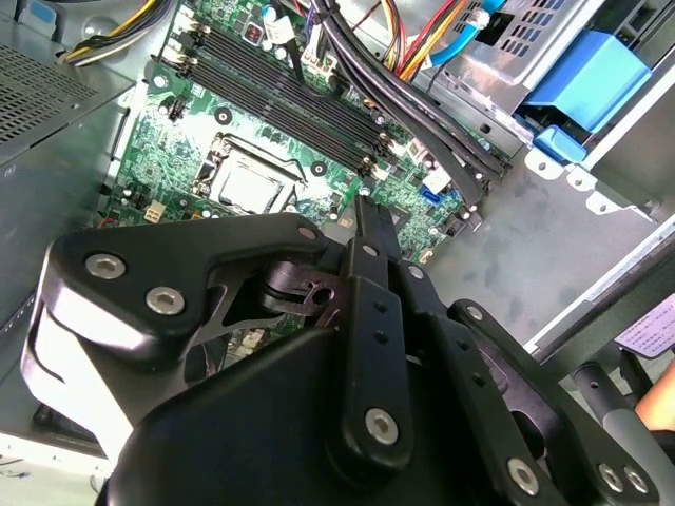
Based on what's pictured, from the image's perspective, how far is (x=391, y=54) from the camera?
0.692ft

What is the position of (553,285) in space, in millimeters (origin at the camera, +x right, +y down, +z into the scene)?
(121, 19, 232)

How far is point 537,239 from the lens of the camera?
0.847 feet

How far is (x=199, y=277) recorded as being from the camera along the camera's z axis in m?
0.082

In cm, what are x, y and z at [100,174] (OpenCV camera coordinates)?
(-17.2, -5.5, 30.1)

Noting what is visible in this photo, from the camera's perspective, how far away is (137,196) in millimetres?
311

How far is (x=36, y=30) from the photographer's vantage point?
25.6 centimetres

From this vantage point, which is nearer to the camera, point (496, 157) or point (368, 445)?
point (368, 445)

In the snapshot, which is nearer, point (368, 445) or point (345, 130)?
point (368, 445)

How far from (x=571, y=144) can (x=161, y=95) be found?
24.3 cm

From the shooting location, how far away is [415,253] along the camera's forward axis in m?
0.349

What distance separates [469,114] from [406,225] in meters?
0.094

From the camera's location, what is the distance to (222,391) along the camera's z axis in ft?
0.216

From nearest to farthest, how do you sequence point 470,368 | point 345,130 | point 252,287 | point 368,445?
point 368,445 < point 470,368 < point 252,287 < point 345,130

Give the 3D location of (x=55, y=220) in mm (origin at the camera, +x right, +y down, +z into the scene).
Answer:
(-169, -18, 249)

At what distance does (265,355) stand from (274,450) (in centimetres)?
2.0

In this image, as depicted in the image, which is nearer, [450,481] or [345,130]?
[450,481]

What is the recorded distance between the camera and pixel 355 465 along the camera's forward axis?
0.060m

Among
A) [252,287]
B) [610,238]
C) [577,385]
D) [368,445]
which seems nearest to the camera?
[368,445]

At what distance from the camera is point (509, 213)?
0.956ft

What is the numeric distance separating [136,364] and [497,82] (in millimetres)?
174

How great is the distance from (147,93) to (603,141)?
0.262 m

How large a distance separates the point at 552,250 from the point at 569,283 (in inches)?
1.09
